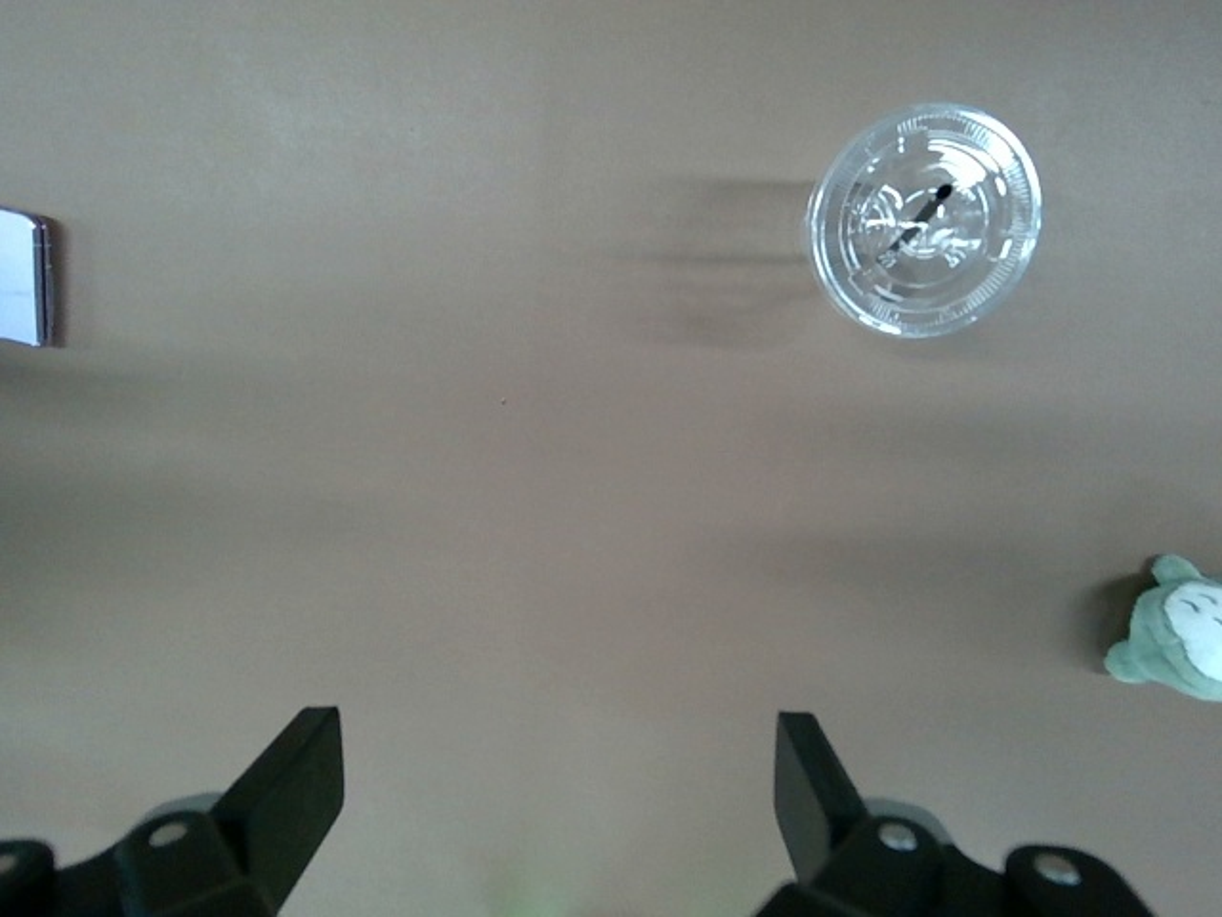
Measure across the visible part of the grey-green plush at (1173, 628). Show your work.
Real size ≈ 8.5 cm
Edge pixels: (1161, 685), (1189, 562)
Size in pixels = √((1189 - 1161)² + (685 - 562)²) = 126 px
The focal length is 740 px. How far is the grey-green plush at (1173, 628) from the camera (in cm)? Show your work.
Depth = focal length × real size / size in pixels = 740 × 8.5 / 126 = 49.9 cm
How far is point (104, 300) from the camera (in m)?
0.499
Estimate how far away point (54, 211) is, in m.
0.484
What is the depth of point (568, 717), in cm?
56.9
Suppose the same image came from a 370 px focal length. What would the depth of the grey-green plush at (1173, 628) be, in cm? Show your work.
Depth = focal length × real size / size in pixels = 370 × 8.5 / 126 = 25.0 cm
